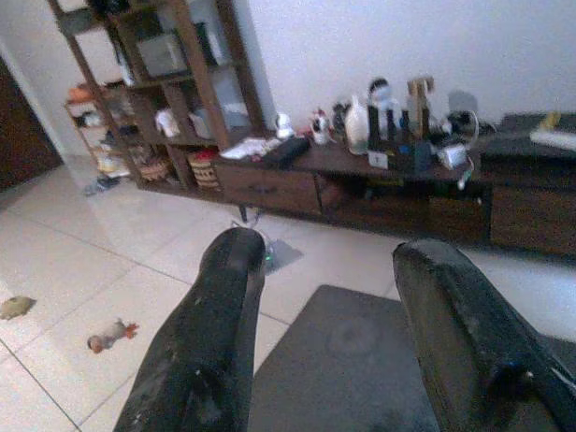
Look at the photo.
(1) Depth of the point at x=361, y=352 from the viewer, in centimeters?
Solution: Approximately 59.8 cm
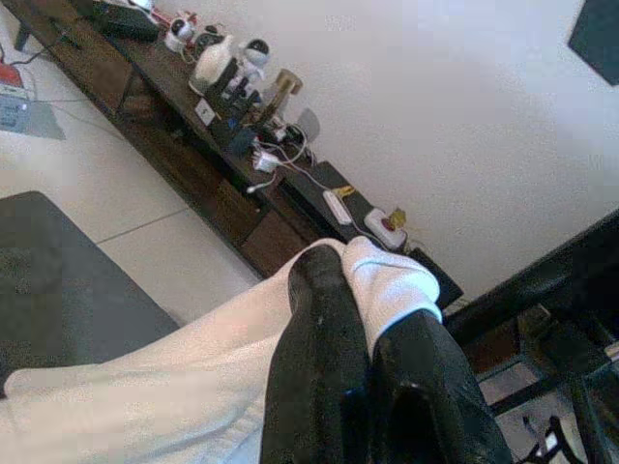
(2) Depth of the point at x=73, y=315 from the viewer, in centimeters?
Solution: Approximately 54.3 cm
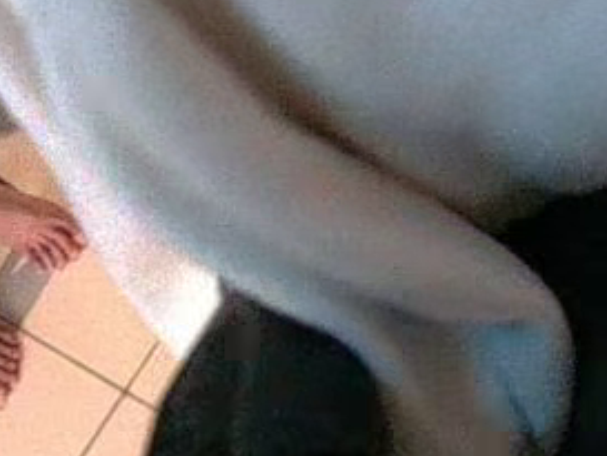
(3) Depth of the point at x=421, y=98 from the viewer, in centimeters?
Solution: Approximately 6.2 cm
